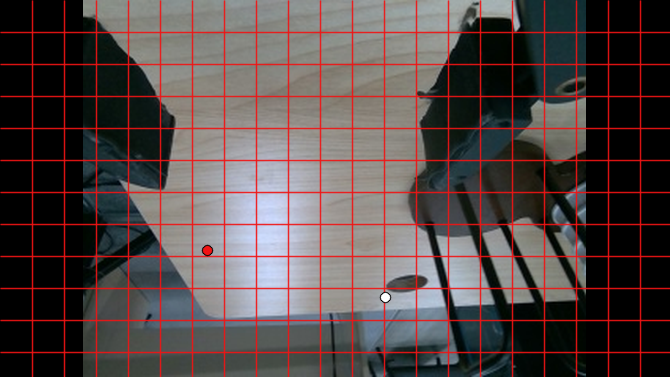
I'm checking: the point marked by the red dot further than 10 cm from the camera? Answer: Yes.
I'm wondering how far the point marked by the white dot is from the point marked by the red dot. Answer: 23.7 cm.
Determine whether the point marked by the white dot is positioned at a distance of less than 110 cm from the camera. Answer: Yes.
